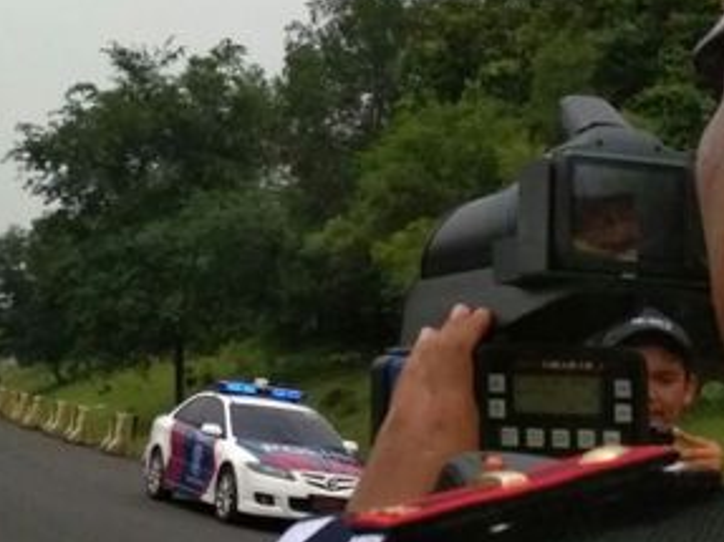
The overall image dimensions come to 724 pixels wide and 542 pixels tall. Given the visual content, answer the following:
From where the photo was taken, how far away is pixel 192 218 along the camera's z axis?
43875mm

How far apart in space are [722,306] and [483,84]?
4627 centimetres

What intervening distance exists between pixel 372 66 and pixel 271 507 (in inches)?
2406

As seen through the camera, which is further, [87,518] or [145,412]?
[145,412]

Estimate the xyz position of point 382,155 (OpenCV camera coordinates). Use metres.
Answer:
(0.44, -2.62, 36.90)

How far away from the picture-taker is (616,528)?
114 cm

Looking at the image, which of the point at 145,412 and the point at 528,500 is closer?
the point at 528,500

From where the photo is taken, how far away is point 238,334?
45372mm

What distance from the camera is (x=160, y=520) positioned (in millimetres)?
17646

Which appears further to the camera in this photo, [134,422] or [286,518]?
[134,422]

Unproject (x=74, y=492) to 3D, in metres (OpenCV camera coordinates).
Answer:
(-3.64, 2.82, 20.44)

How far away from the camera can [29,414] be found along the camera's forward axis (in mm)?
45171

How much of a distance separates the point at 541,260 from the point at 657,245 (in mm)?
119

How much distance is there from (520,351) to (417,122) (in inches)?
1403

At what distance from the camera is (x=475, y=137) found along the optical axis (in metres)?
34.3

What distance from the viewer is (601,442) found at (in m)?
1.56

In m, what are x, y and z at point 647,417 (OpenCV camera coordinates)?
(0.27, 0.14, 1.59)

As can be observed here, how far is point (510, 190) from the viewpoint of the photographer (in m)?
1.75

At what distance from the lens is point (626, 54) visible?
39156mm

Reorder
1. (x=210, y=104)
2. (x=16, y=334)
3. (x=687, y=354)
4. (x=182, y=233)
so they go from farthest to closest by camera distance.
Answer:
1. (x=16, y=334)
2. (x=210, y=104)
3. (x=182, y=233)
4. (x=687, y=354)

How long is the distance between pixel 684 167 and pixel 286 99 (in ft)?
238

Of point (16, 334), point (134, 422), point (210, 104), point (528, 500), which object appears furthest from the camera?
point (16, 334)

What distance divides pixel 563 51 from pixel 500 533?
122 ft
